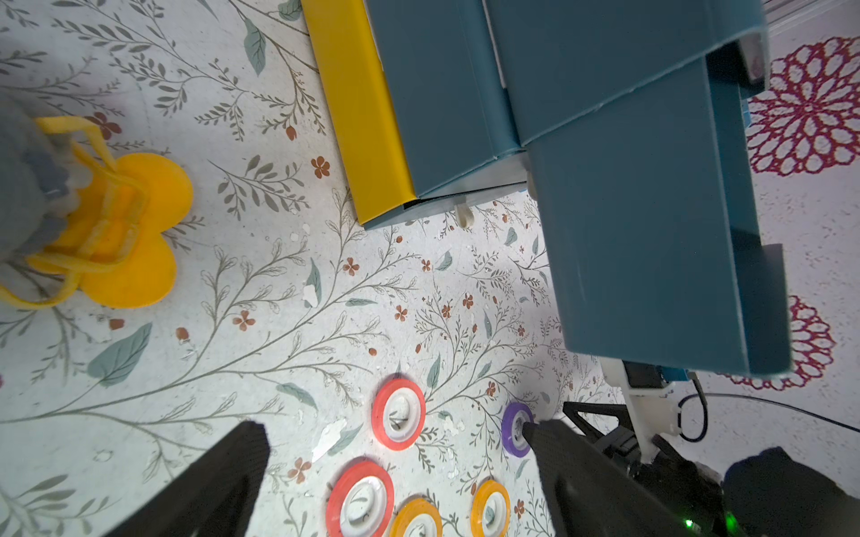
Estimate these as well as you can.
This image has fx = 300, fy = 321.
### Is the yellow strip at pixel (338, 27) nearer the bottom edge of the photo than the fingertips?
No

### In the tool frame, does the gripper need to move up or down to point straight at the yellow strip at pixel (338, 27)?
Up

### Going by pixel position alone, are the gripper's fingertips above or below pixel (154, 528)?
Above

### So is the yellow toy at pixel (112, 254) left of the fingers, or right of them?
Left

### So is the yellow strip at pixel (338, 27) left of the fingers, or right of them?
Left

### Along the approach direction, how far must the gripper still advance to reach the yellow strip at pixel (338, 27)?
19.7 centimeters

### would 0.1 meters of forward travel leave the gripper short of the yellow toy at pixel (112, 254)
No

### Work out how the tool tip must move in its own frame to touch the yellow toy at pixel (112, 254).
15.3 centimeters to the left / 2.3 centimeters up / 7.8 centimeters forward

